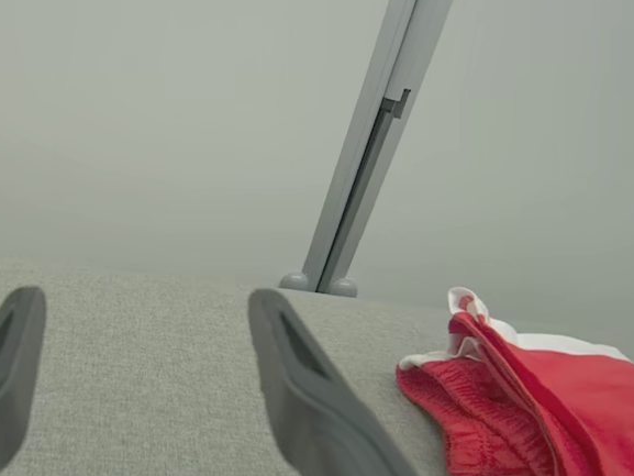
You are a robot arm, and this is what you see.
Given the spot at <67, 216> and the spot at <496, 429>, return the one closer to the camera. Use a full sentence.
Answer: When the spot at <67, 216> and the spot at <496, 429> are compared by distance to the camera, the closer is the spot at <496, 429>.
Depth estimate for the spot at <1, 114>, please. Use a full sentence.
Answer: From where the picture was taken, the spot at <1, 114> is about 0.577 m away.
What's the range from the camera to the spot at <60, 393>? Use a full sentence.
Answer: Measured from the camera, the spot at <60, 393> is 0.252 m away.
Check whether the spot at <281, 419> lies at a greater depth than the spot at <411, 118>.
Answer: no
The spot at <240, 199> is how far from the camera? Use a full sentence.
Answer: The spot at <240, 199> has a depth from the camera of 0.702 m.
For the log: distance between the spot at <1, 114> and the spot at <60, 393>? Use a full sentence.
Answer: The distance from the spot at <1, 114> to the spot at <60, 393> is 0.465 m.
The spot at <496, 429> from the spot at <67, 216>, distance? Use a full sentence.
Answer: The distance from the spot at <496, 429> to the spot at <67, 216> is 0.555 m.
